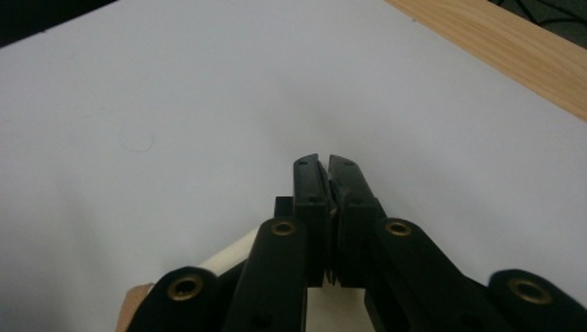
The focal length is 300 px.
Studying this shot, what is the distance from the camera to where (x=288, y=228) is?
2.92 inches

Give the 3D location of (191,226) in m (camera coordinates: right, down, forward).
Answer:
(-0.055, 0.033, 0.164)

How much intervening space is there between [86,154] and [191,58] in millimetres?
101

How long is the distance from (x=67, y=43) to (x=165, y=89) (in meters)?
0.113

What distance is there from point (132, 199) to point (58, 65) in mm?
150

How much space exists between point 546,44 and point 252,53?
24.2 cm

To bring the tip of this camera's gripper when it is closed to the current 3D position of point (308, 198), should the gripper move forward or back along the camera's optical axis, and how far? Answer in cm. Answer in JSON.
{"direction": "back", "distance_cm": 3.1}

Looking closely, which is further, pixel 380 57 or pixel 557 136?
pixel 380 57

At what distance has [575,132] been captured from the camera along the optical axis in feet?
0.592

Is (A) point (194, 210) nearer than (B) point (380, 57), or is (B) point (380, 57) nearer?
(A) point (194, 210)

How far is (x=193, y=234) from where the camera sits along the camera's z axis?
162mm

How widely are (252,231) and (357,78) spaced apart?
12.9 centimetres

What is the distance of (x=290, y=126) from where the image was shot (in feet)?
0.638

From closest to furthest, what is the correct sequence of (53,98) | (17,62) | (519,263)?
(519,263)
(53,98)
(17,62)

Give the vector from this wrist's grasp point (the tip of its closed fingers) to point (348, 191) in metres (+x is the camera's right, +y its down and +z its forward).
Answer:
(0.007, 0.001, -0.028)

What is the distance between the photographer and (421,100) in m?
0.200

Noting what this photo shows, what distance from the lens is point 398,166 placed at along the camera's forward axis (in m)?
0.175

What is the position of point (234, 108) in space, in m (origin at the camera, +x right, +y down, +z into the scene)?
(-0.040, -0.039, 0.205)

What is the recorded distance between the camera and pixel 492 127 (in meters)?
0.185

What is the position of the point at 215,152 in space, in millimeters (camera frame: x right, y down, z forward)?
(-48, -8, 188)

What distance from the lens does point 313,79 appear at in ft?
0.702

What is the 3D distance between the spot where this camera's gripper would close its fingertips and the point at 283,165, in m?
0.070

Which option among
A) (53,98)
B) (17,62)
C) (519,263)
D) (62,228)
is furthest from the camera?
(17,62)

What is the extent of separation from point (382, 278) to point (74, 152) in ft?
0.684

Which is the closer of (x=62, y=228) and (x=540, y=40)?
(x=62, y=228)

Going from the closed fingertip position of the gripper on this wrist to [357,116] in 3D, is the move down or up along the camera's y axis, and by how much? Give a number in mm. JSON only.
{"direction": "up", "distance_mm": 38}

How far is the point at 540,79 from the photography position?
23.2 centimetres
